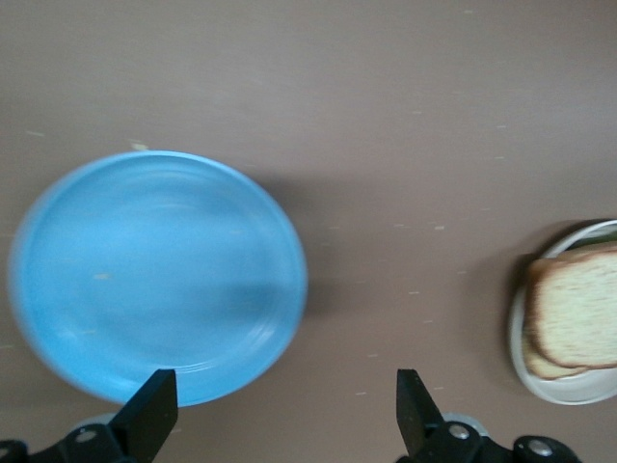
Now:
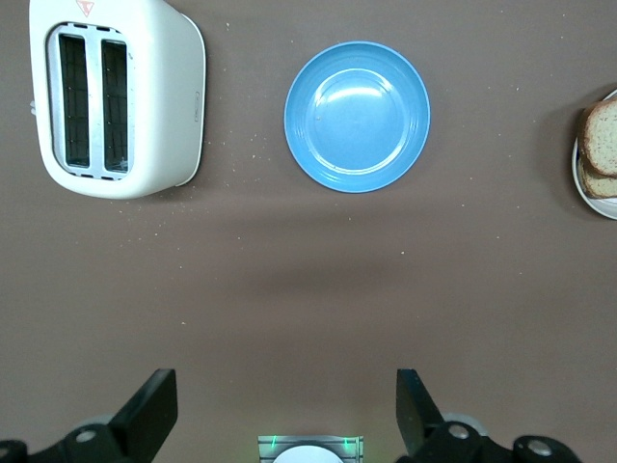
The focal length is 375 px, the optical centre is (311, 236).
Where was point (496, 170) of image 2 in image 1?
[408, 341]
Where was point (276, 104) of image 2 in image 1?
[14, 245]
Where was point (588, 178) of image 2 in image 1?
[534, 358]
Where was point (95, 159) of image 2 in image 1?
out of view
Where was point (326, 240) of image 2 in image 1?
out of view
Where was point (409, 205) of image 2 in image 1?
[277, 401]
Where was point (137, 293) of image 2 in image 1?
out of view
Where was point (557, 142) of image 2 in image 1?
[491, 299]
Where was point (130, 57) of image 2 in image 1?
out of view
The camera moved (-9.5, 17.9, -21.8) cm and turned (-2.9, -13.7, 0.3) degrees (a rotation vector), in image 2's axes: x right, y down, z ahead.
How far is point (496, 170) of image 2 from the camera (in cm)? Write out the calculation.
In image 1: (408, 341)
Lens distortion: small
Corrected for the turn = (408, 341) rotated by (2.9, 13.7, -0.3) degrees = (511, 329)
Disparity in y = 329 - 170 = 159 px
Pixels from centre = 329 - 236 = 93 px
Depth = (focal length * move down - pixels from centre * move ahead) / disparity = (375 * 17.9 - 93 * (-21.8)) / 159 = (6712.5 - (-2027.4)) / 159 = 8739.9 / 159 = 55.0 cm
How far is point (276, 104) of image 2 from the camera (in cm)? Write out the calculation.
In image 1: (14, 245)
Lens distortion: small
Corrected for the turn = (14, 245) rotated by (2.9, 13.7, -0.3) degrees = (139, 227)
Disparity in x = 139 - 276 = -137 px
Pixels from centre = 139 - 311 = -172 px
Depth = (focal length * move right - pixels from centre * move ahead) / disparity = (375 * (-9.5) - (-172) * (-21.8)) / (-137) = (-3562.5 - 3749.6) / (-137) = -7312.1 / (-137) = 53.4 cm
